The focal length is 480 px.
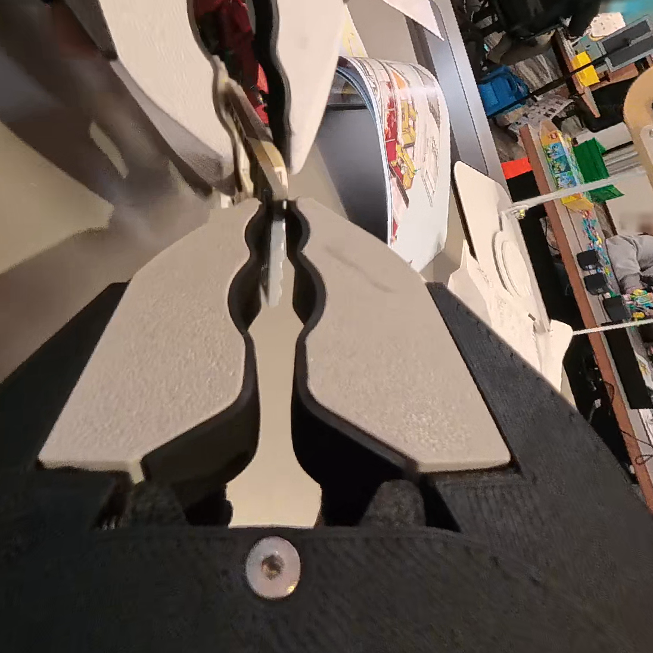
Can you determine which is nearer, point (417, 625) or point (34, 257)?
point (417, 625)

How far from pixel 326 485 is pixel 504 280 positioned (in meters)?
0.45

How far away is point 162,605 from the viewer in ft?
0.17

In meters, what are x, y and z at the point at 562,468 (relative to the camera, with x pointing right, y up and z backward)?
(0.030, -0.017, -0.071)

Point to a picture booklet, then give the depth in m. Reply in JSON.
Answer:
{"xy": [410, 146], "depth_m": 0.308}

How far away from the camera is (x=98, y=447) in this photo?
0.07 meters

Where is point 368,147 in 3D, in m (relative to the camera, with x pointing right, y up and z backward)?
(0.032, 0.140, -0.351)

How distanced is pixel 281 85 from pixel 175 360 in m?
0.10

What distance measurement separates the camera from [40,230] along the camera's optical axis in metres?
0.15

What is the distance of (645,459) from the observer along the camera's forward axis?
1.46 meters

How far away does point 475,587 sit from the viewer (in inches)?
2.21

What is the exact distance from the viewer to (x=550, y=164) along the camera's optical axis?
1680mm

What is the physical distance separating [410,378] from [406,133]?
0.26 metres

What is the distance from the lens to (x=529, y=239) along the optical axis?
176.2cm

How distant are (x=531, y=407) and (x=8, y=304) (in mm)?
146

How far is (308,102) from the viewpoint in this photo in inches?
5.44
